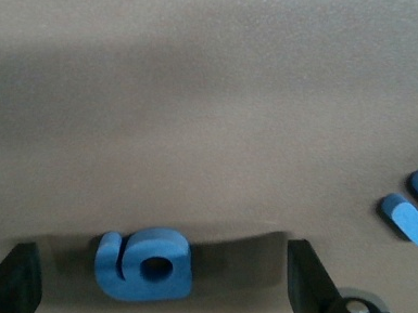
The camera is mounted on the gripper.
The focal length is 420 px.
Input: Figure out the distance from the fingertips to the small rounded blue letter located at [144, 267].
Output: Looks like 0.018 m.
